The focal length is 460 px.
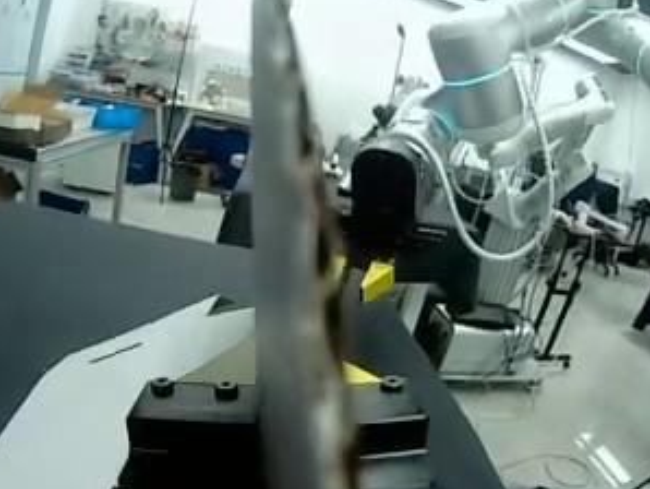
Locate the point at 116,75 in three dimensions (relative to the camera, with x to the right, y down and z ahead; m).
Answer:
(-2.146, -1.716, 4.162)

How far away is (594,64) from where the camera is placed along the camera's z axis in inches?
189.65

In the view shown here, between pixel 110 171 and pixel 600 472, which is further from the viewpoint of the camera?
pixel 110 171

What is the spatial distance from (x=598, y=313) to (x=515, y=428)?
77.93 inches

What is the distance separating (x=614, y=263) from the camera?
4.439 m

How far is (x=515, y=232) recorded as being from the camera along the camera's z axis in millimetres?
1927

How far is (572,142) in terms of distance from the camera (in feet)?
5.059

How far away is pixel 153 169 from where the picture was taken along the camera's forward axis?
3.956 metres

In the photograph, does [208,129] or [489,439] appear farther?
[208,129]

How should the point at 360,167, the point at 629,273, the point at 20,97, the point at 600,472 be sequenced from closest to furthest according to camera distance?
the point at 360,167, the point at 20,97, the point at 600,472, the point at 629,273

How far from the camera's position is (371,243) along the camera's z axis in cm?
47.1

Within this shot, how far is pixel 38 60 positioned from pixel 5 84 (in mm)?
494

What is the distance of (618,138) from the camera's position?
15.623 feet

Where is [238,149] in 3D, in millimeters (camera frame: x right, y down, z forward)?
(-805, -886, 4193)

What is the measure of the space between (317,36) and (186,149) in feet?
6.020

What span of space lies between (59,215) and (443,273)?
1.042 m

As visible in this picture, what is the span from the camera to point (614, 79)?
4.720 metres

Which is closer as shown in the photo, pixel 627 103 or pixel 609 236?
pixel 609 236

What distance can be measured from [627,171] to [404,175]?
568.7 centimetres

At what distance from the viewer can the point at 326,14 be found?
443.7 centimetres

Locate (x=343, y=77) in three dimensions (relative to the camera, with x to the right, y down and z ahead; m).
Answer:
(0.220, -1.765, 4.667)

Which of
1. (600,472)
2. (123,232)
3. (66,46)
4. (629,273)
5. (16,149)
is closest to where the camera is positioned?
(123,232)

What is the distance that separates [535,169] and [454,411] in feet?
6.344
